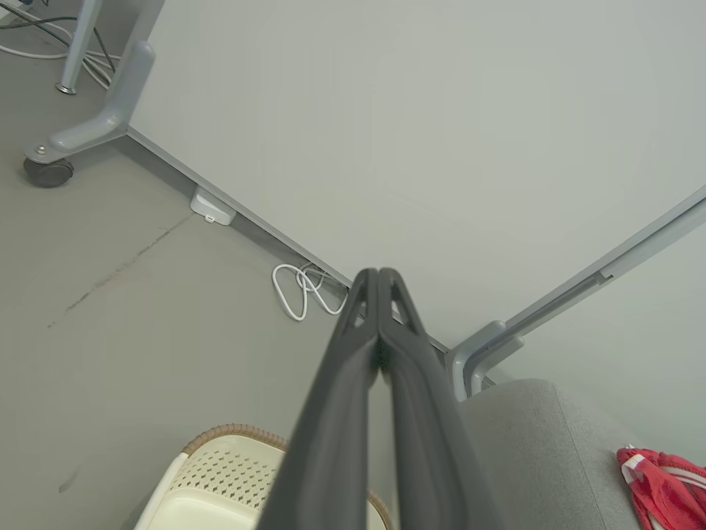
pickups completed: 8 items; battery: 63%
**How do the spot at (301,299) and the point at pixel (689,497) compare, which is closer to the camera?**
the point at pixel (689,497)

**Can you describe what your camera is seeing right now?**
My dark gripper points toward a large white panel on a wheeled frame, with a cream basket, a grey padded surface and some red fabric near the bottom of a grey-floored room.

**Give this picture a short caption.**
Gripper facing a wheeled white panel

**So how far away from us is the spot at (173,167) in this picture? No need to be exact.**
34in

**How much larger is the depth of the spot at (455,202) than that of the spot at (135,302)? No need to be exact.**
5in

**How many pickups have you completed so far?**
I have completed 8 pickups.

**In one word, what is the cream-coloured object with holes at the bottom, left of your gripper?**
Basket

